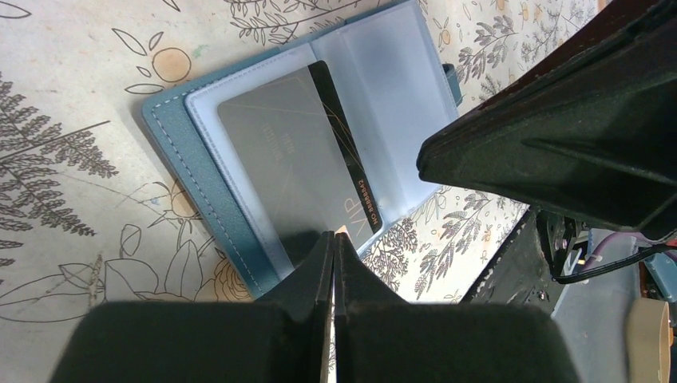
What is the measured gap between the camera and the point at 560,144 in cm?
11.2

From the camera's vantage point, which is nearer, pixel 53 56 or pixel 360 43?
pixel 53 56

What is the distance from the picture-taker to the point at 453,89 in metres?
0.201

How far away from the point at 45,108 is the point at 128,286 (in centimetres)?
5.7

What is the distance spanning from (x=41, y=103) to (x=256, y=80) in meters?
0.063

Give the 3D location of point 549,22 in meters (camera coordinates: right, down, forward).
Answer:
(0.206, -0.170, 0.334)

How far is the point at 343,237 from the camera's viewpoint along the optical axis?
0.133m

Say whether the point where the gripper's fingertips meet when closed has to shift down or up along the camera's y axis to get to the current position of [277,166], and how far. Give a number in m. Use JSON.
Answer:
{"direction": "up", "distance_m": 0.030}

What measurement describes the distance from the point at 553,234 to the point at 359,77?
27.7 centimetres

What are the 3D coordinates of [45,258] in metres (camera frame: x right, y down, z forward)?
(-0.083, 0.018, 0.096)

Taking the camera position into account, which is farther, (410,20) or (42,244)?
(410,20)

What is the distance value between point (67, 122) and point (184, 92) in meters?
0.034

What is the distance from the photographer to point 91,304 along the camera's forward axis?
103mm

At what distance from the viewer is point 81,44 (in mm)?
100

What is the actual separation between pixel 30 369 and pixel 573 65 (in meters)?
0.183

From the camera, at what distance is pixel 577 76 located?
103 mm

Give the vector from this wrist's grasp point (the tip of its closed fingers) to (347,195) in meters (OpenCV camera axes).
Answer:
(0.005, -0.018, 0.006)

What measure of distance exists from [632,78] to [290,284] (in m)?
0.109

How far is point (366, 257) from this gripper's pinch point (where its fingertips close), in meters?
0.036

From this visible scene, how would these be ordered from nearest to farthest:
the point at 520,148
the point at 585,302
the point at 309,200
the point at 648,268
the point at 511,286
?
1. the point at 520,148
2. the point at 309,200
3. the point at 511,286
4. the point at 585,302
5. the point at 648,268

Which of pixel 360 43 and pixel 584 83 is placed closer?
pixel 584 83

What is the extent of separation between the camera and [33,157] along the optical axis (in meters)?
0.093

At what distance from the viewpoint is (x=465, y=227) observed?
24.1cm

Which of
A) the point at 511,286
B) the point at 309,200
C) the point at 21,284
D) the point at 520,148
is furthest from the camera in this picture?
the point at 511,286

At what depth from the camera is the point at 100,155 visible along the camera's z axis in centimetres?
10.3

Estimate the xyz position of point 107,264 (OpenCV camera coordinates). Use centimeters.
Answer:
(-7.2, 2.2, 10.5)

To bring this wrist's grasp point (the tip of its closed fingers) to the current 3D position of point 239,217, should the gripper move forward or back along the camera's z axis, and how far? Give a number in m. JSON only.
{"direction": "back", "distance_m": 0.025}
